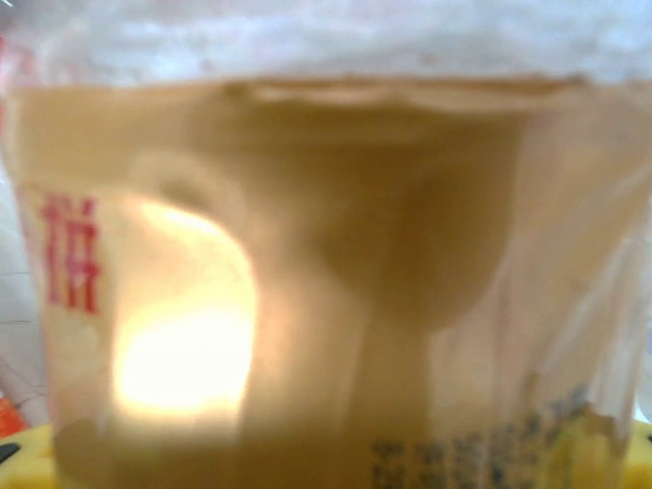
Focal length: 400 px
### Checking: how far is the spot at pixel (21,289) from my camera right now in metres? Digits only.
0.133

